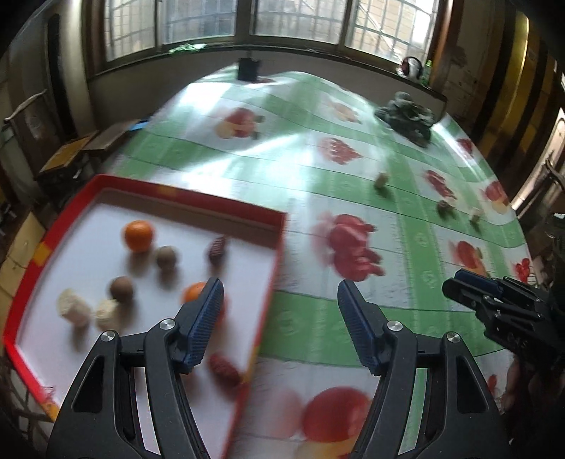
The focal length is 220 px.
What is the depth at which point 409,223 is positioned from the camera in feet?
0.851

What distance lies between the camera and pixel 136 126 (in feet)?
1.057

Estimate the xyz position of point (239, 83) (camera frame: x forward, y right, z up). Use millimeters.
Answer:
(409, -91, 336)

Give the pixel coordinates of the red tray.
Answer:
(279, 247)

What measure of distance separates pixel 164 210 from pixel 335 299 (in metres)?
0.203

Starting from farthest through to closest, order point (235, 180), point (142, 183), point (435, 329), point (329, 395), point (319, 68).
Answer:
point (319, 68) → point (235, 180) → point (142, 183) → point (435, 329) → point (329, 395)

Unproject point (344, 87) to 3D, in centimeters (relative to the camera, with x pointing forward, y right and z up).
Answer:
(108.1, 39.5, 87.9)

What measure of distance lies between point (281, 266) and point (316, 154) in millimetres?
212

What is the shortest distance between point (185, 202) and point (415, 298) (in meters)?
0.269

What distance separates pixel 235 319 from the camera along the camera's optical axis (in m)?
0.159

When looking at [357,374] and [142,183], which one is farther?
[142,183]

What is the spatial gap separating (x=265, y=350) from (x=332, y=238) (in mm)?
134

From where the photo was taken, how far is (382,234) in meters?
0.242

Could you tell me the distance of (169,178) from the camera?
26.7 centimetres

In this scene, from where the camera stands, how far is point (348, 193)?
281 millimetres

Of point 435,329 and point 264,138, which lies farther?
point 264,138

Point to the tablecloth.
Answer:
(353, 177)

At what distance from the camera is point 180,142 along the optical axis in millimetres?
301

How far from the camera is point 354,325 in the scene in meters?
0.090
